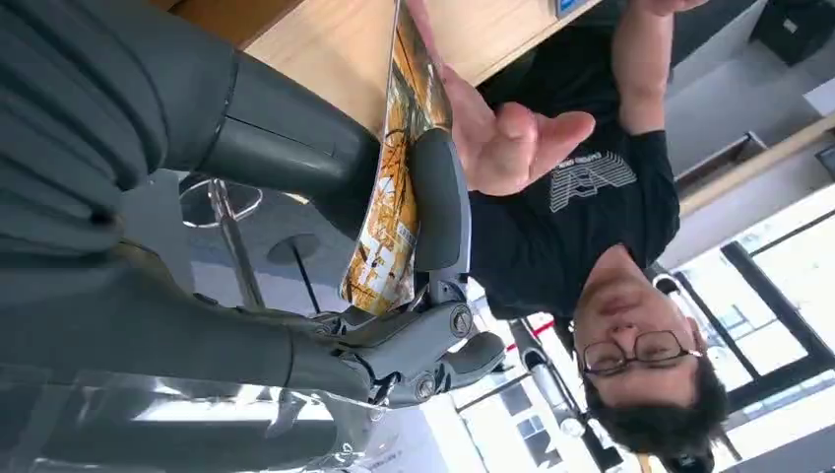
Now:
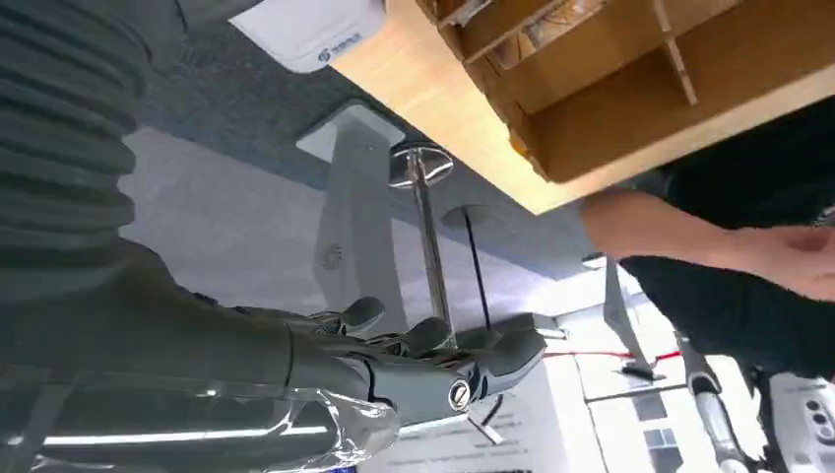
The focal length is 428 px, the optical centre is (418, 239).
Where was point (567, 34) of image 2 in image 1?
out of view
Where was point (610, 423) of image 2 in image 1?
[484, 426]
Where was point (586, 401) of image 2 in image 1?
[457, 411]
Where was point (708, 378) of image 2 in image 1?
[536, 352]
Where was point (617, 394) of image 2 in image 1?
[484, 395]
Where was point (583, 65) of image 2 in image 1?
out of view
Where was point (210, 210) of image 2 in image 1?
out of view
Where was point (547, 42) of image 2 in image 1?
out of view
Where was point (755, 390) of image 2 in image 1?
[573, 351]
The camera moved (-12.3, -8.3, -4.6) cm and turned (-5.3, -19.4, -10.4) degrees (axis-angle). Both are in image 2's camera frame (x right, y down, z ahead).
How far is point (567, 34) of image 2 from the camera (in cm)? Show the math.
In image 1: out of view, so can't triangulate
Depth ≈ 27.5 cm
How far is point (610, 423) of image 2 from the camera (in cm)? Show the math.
In image 1: (484, 426)
Lens distortion: small
Without the rotation = (484, 426) rotated by (5.3, 19.4, 10.4) degrees = (605, 420)
Disparity in x = 605 - 610 = -5 px, too small to triangulate
Depth ≈ 542.5 cm
